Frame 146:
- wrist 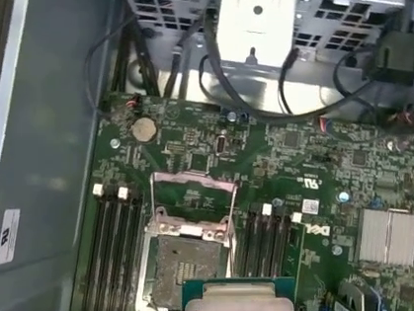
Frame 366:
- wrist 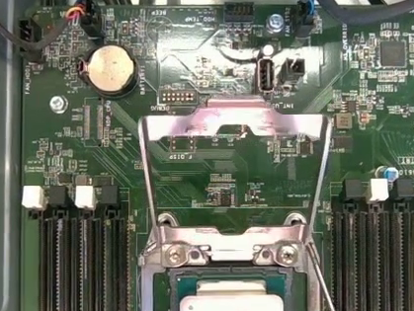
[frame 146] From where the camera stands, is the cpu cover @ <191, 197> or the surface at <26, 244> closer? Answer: surface at <26, 244>
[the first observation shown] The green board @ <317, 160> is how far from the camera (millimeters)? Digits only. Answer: 324
